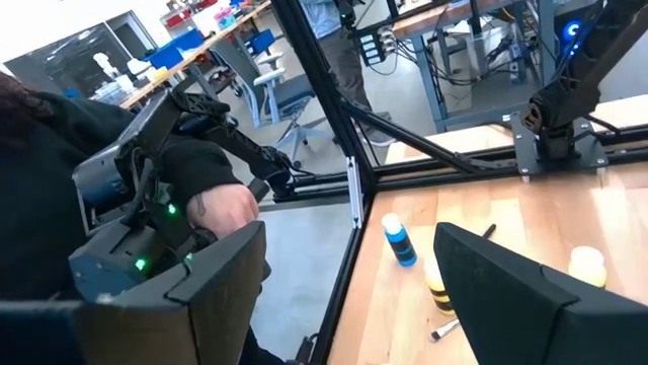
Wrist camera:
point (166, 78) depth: 339.6 centimetres.
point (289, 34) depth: 57.1 centimetres.
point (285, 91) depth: 269.0 centimetres.
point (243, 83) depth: 248.4 centimetres.
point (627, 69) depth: 190.1 centimetres.
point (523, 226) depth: 52.9 centimetres.
